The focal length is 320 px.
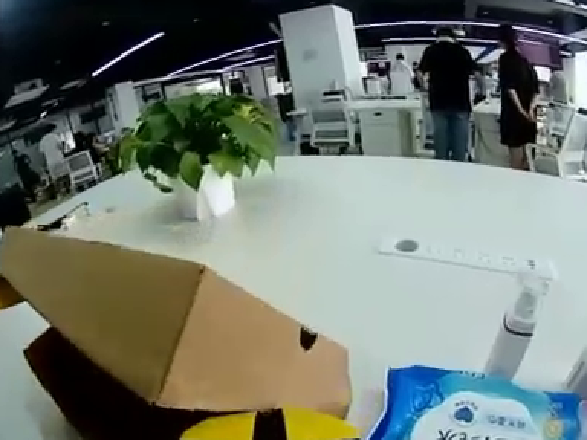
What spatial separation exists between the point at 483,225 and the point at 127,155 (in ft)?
2.38

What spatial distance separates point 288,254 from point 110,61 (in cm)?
636.8

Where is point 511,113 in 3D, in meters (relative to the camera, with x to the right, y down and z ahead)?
(1.692, -0.891, 1.998)

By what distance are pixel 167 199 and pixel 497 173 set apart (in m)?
0.99

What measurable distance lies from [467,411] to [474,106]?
309.1 cm

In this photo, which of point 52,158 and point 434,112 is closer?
point 434,112

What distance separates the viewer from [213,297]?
84mm

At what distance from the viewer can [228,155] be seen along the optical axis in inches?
25.19

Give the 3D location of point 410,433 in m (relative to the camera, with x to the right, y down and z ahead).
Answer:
(0.090, 0.151, 0.187)

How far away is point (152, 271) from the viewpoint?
8.8cm

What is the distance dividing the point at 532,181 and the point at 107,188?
168.3 cm

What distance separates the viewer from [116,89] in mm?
5442

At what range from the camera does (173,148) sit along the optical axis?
0.61 metres

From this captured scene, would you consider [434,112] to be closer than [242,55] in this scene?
Yes

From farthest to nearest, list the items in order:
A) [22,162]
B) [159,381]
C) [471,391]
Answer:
[22,162] > [471,391] > [159,381]

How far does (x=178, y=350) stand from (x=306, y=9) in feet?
19.55

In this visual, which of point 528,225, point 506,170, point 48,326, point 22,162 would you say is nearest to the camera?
point 48,326

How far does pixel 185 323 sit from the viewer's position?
7.6 centimetres

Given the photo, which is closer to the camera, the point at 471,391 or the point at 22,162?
the point at 471,391

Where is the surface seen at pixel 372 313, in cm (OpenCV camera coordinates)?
(9.5, 10.9, 36.3)

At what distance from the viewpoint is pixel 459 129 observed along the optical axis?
2.40 meters

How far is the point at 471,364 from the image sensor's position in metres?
0.27

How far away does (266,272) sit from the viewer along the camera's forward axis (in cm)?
47.8
